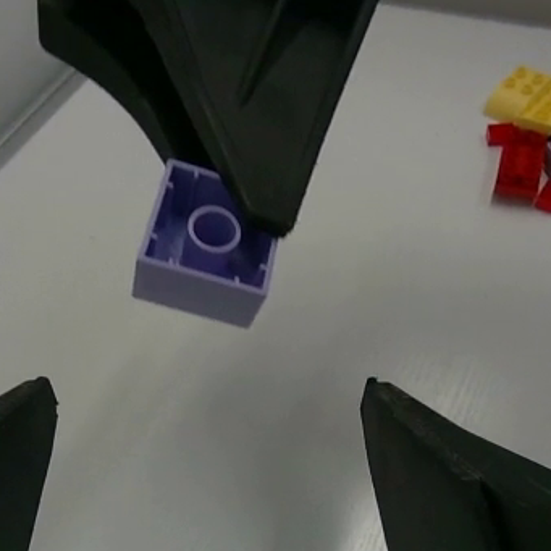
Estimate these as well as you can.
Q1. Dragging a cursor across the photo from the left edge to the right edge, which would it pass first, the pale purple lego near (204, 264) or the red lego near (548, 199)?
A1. The pale purple lego

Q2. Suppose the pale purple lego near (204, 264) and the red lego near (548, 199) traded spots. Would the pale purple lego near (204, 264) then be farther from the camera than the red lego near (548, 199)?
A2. Yes

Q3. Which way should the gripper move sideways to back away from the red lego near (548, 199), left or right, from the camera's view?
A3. Left

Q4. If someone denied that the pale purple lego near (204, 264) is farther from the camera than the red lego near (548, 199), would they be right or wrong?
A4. Right

